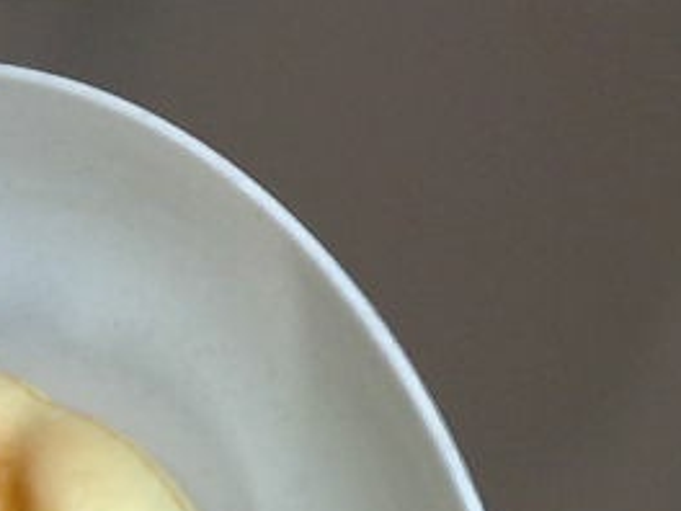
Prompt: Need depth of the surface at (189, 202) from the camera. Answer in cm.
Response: 18.1 centimetres

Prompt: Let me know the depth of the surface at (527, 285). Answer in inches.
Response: 12.1 inches

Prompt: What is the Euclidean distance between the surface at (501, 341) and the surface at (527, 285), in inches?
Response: 0.7 inches

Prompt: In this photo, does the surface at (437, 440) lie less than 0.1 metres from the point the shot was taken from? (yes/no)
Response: no

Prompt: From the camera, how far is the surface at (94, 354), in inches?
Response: 7.9 inches

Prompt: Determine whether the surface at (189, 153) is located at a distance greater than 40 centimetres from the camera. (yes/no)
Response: no

